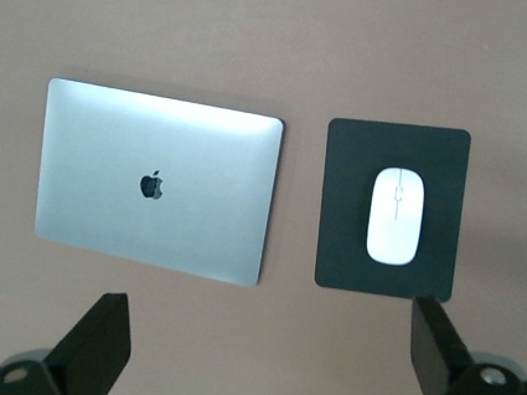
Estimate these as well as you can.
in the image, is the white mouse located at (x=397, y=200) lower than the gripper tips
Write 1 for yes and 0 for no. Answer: 0.
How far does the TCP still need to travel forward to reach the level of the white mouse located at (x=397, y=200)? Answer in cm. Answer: Around 39.0 cm to go.
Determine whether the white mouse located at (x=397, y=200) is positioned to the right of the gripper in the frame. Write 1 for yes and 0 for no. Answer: 1
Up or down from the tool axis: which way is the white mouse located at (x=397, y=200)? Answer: Go down.
